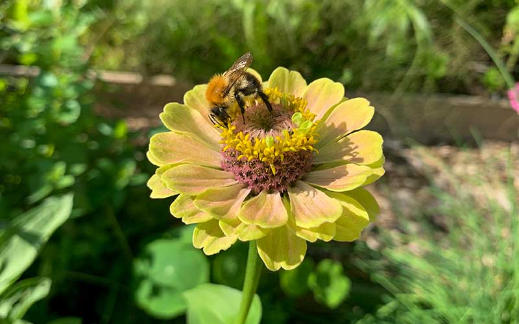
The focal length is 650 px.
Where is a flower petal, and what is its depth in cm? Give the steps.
Location: (196, 179)
Opposite edges: (161, 178), (235, 179)
Apparent span = √((235 - 161)² + (179 - 178)²) = 74 px
Physical span ≈ 2.0 cm
Distance = focal length · physical span / apparent span = 650 · 2.0 / 74 = 17.6 cm
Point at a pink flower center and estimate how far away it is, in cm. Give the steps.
Location: (258, 166)
Opposite edges: (259, 102), (272, 190)
Apparent span = √((272 - 259)² + (190 - 102)²) = 89 px
Physical span ≈ 2.5 cm
Distance = focal length · physical span / apparent span = 650 · 2.5 / 89 = 18.3 cm
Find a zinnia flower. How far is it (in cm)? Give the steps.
Location: (270, 168)
Opposite edges: (149, 180), (383, 162)
Apparent span = √((383 - 149)² + (180 - 162)²) = 235 px
Physical span ≈ 6.3 cm
Distance = focal length · physical span / apparent span = 650 · 6.3 / 235 = 17.4 cm
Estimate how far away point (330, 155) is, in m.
0.183
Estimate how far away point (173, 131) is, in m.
0.182
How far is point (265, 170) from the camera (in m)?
0.178
